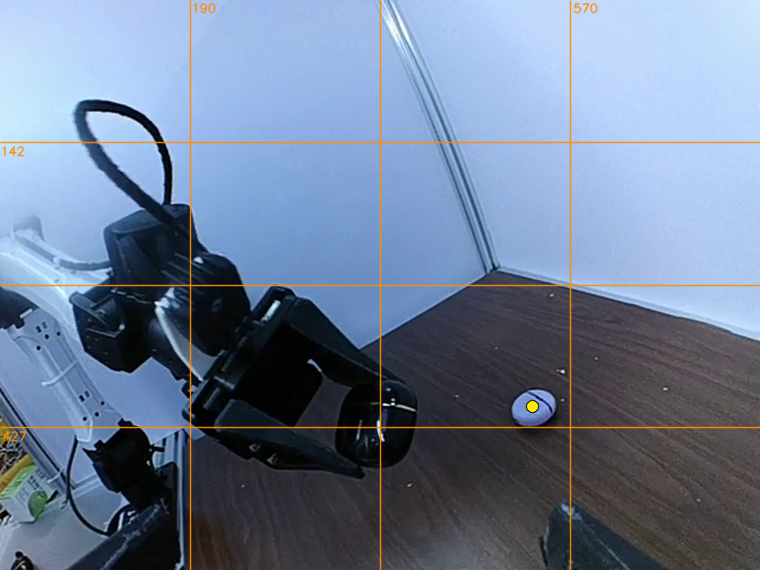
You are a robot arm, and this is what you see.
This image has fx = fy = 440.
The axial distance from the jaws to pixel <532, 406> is 0.304 m.
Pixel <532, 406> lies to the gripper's right.
